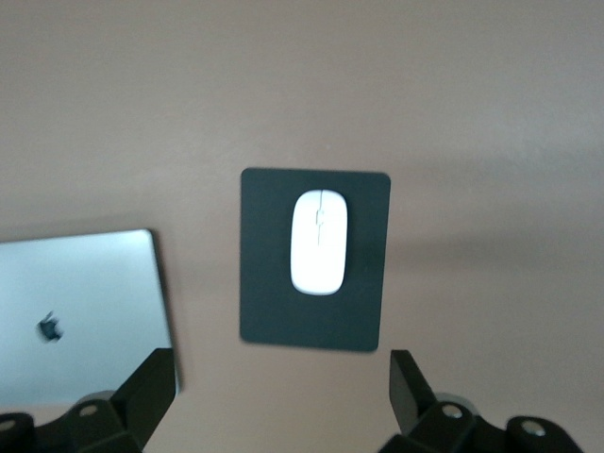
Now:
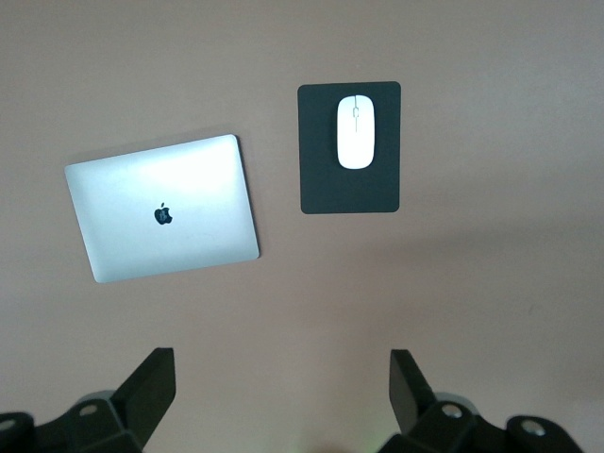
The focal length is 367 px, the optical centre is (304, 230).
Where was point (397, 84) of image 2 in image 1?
[385, 177]
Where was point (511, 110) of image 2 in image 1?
[551, 226]
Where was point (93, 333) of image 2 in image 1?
out of view
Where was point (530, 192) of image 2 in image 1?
[572, 342]
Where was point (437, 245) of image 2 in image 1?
hidden
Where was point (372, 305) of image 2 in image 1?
out of view
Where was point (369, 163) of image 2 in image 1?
[336, 289]
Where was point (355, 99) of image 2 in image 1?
[320, 197]
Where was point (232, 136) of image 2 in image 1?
[146, 231]
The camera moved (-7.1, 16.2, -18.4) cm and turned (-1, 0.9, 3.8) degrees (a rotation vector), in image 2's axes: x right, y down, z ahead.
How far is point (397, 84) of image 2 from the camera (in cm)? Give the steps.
In image 1: (385, 177)
Lens distortion: small
Without the rotation = (385, 177) rotated by (1, -0.9, -3.8) degrees = (375, 166)
Disparity in y = 166 - 84 = 82 px
Pixels from centre = 166 - 230 = -64 px
Depth = (focal length * move down - pixels from centre * move ahead) / disparity = (367 * 16.2 - (-64) * (-18.4)) / 82 = (5945.4 - 1177.6) / 82 = 4767.8 / 82 = 58.1 cm
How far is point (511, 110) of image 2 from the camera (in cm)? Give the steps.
In image 1: (551, 226)
Lens distortion: small
Without the rotation = (551, 226) rotated by (1, -0.9, -3.8) degrees = (542, 204)
Disparity in y = 204 - 110 = 94 px
Pixels from centre = 204 - 230 = -26 px
Depth = (focal length * move down - pixels from centre * move ahead) / disparity = (367 * 16.2 - (-26) * (-18.4)) / 94 = (5945.4 - 478.4) / 94 = 5467 / 94 = 58.2 cm
